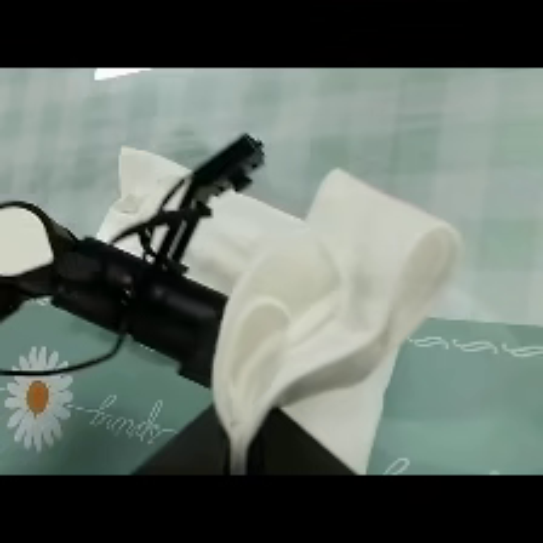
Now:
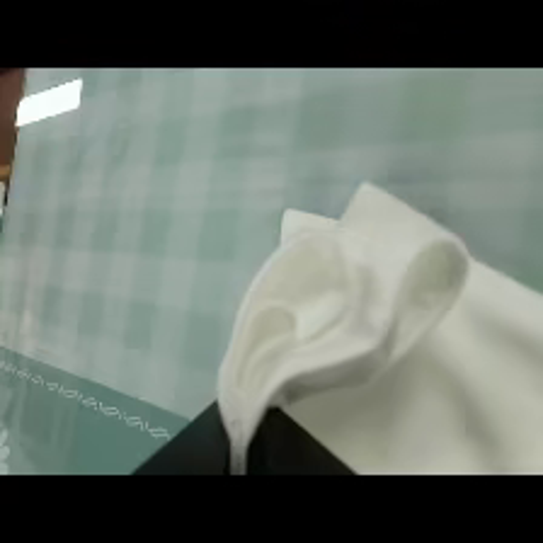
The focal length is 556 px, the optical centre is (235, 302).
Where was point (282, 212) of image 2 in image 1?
[117, 154]
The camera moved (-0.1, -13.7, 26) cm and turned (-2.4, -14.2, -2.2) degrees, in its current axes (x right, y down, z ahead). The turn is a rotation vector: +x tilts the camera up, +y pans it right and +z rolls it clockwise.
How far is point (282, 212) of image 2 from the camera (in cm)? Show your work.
In image 1: (117, 154)
Lens distortion: small
Without the rotation = (117, 154) rotated by (2.4, 14.2, 2.2) degrees = (262, 130)
Disparity in y = 130 - 212 = -82 px
Pixels from centre = 130 - 302 = -172 px
Depth = (focal length * move down - pixels from centre * move ahead) / disparity = (556 * (-13.7) - (-172) * 26) / (-82) = (-7617.2 - (-4472)) / (-82) = -3145.2 / (-82) = 38.4 cm
